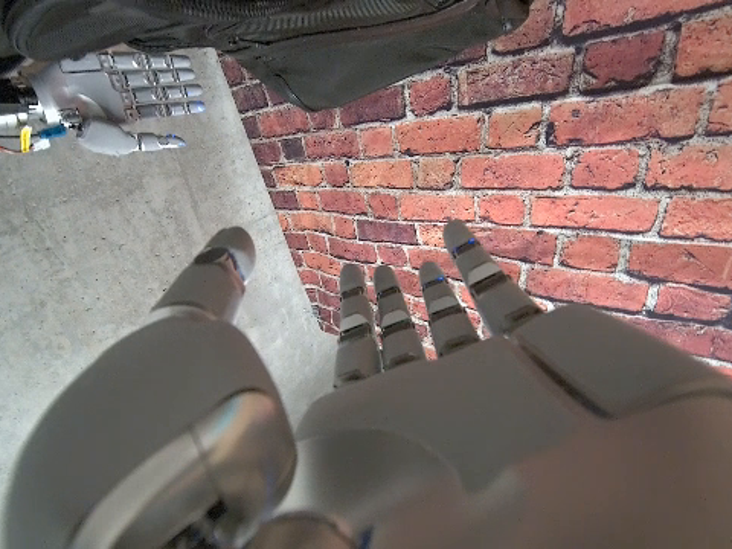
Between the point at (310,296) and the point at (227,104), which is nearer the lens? the point at (227,104)
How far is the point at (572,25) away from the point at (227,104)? around 0.908 metres
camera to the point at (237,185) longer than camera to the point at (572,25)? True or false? true
